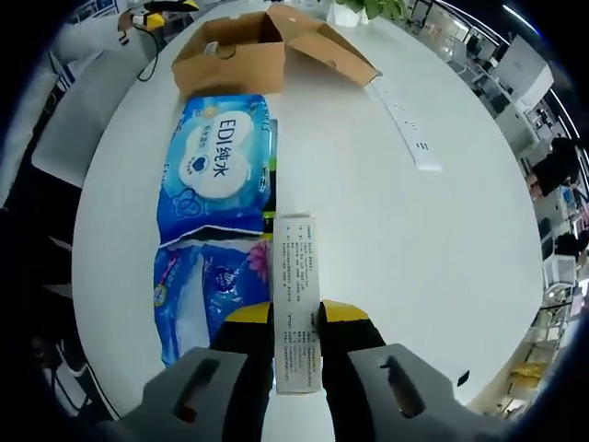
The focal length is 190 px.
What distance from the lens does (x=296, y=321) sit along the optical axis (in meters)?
0.10

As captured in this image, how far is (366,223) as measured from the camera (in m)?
0.19

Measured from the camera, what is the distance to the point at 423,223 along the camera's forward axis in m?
0.20

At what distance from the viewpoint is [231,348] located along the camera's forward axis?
0.06 m

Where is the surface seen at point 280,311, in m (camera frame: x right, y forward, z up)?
(-0.009, 0.101, -0.053)

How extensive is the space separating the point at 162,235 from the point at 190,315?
0.08 metres

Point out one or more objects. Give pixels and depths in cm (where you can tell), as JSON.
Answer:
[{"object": "white printed box", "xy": [296, 299], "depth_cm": 10.4}, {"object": "counter", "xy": [433, 267], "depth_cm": 18.2}, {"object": "blue wet-wipe packs", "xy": [216, 175], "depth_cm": 16.0}, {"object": "opened shoe box", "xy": [267, 46]}]

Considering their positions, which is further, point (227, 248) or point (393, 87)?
point (393, 87)

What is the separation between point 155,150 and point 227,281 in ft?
0.74

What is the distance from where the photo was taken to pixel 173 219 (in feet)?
0.47

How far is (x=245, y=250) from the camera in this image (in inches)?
5.43

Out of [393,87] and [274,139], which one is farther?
[393,87]

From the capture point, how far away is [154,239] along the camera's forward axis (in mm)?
173

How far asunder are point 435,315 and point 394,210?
14.0 centimetres

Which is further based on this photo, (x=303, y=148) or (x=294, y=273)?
(x=303, y=148)

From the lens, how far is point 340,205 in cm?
19.8

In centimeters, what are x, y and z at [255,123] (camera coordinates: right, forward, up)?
(-4.2, 18.3, 9.8)

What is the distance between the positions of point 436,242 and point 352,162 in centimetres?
14.6
